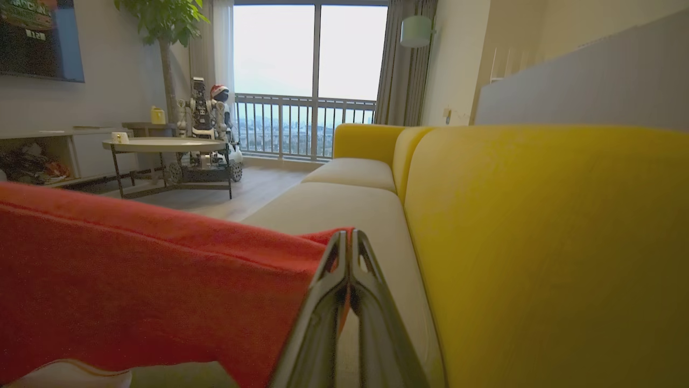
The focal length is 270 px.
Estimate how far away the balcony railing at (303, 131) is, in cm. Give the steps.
Physical size ~ 82.3 cm
Endpoints: (302, 158), (305, 97)
Size in the image = sqrt((305 - 302)**2 + (158 - 97)**2) = 61 px
Distance = focal length * physical size / size in the image = 270 * 82.3 / 61 = 364.3 cm
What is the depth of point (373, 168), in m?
1.938
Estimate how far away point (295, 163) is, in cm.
377.6
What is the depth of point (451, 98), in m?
1.875
